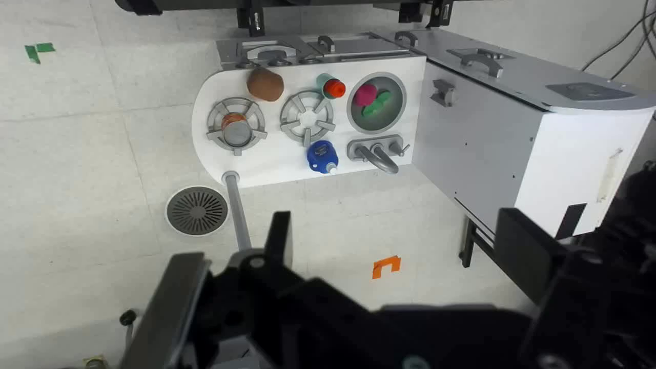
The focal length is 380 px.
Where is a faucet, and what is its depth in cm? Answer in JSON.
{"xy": [380, 156], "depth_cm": 99.4}
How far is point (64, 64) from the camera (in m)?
1.106
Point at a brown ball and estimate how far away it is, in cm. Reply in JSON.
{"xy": [265, 85], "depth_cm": 78.3}
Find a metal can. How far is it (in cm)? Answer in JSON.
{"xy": [237, 131], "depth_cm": 82.6}
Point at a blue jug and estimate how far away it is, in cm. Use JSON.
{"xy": [322, 156], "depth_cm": 95.9}
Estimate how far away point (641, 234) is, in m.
2.043
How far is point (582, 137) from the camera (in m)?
0.685
